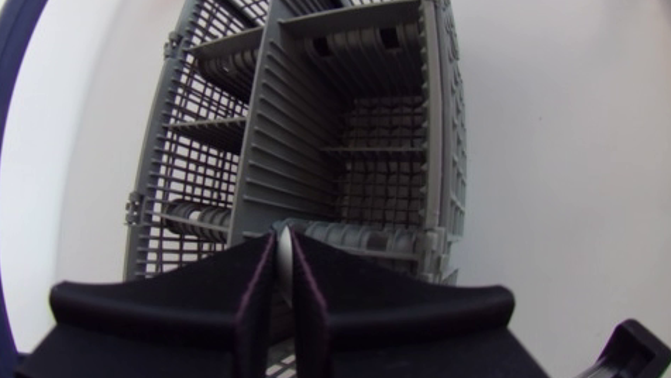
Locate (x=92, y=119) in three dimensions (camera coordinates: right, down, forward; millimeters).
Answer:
(-411, -112, 420)

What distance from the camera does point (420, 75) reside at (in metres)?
0.167

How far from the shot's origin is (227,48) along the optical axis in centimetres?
16.0

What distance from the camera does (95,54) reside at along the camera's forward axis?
459 mm

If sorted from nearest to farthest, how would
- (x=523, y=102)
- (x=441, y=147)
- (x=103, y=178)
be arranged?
1. (x=441, y=147)
2. (x=523, y=102)
3. (x=103, y=178)

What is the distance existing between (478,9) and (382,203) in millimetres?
173

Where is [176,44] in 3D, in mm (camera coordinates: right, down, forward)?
(-93, -86, 160)

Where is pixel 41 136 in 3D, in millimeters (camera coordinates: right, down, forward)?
(-513, -80, 381)

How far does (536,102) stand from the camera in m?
0.186

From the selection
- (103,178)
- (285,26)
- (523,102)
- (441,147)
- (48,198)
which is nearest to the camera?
(441,147)

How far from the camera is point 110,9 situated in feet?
1.531

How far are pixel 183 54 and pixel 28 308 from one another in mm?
592

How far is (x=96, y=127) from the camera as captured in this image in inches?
16.01

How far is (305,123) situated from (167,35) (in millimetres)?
344

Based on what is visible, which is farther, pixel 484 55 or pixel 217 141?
pixel 484 55

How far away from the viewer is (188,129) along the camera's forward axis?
156 millimetres

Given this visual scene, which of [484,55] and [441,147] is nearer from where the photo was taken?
[441,147]

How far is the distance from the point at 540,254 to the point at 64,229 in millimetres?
645

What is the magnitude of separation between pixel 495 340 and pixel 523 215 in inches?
6.73

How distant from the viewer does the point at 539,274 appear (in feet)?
0.563

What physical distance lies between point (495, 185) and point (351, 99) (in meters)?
0.112

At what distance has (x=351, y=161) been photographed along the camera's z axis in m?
0.202

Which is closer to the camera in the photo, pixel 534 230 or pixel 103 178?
pixel 534 230
